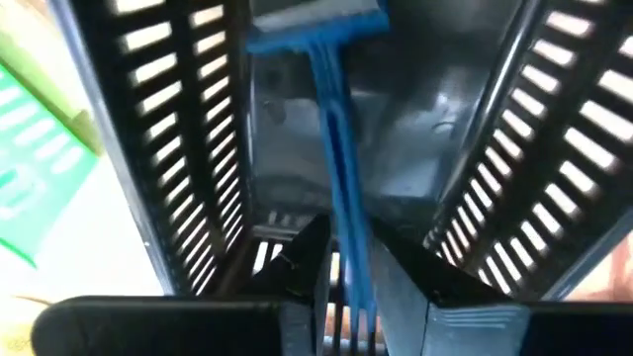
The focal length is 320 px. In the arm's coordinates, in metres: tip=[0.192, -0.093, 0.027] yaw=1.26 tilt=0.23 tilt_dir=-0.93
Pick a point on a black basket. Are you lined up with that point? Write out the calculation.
Black basket: pixel (178, 148)
Spot straight below the gripper: (349, 225)
Offset right in the picture ≈ -0.047 m
Offset up in the picture ≈ 0.035 m
Picture right, in the arm's axes = (cos(yaw), sin(yaw)) = (cos(1.26), sin(1.26)) = (0.306, 0.952)
Picture up, in the arm's axes = (-sin(yaw), cos(yaw)) = (-0.952, 0.306)
Move = offset right · picture right + offset up · picture up = -0.047 · (0.306, 0.952) + 0.035 · (-0.952, 0.306) = (-0.048, -0.034) m
New position = tip + move = (0.192, -0.093) + (-0.048, -0.034) = (0.144, -0.127) m
Length of the move = √((-0.048)² + (-0.034)²) = 0.059 m
Lined up (within 0.02 m)? 0.059 ≥ 0.02, so no
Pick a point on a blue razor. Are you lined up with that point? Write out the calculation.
Blue razor: pixel (331, 148)
Spot straight below the gripper: (349, 225)
Offset right in the picture ≈ -0.008 m
Offset up in the picture ≈ 0.027 m
Picture right, in the arm's axes = (cos(yaw), sin(yaw)) = (cos(1.26), sin(1.26)) = (0.306, 0.952)
Picture up, in the arm's axes = (-sin(yaw), cos(yaw)) = (-0.952, 0.306)
Move = offset right · picture right + offset up · picture up = -0.008 · (0.306, 0.952) + 0.027 · (-0.952, 0.306) = (-0.028, 0.001) m
New position = tip + move = (0.192, -0.093) + (-0.028, 0.001) = (0.164, -0.092) m
Length of the move = √((-0.028)² + 0.001²) = 0.028 m
Lined up (within 0.02 m)? 0.028 ≥ 0.02, so no
